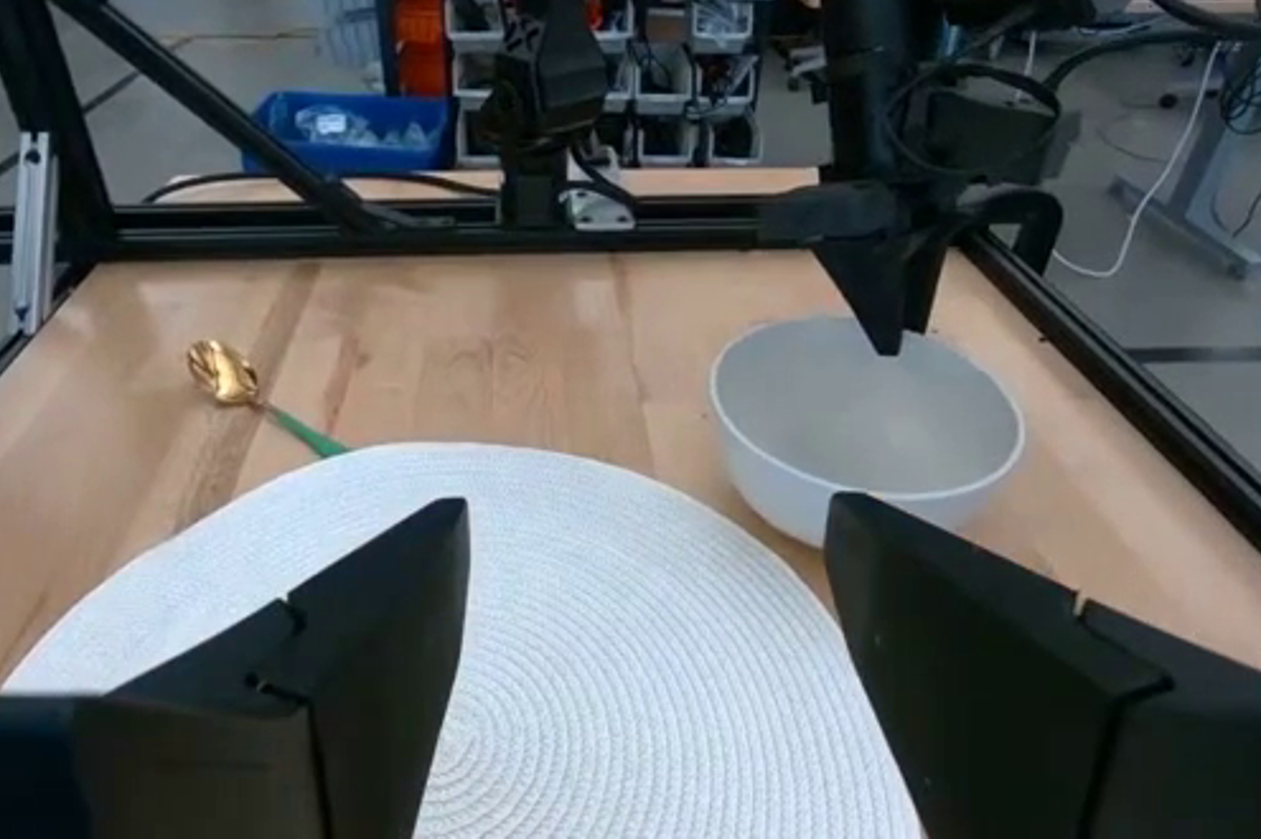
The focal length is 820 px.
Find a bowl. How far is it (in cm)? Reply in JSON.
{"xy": [842, 418], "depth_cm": 46.0}
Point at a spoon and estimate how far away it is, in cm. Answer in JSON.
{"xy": [224, 377], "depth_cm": 50.1}
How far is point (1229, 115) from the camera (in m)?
2.378
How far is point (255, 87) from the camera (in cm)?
320.7
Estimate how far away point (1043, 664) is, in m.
0.064
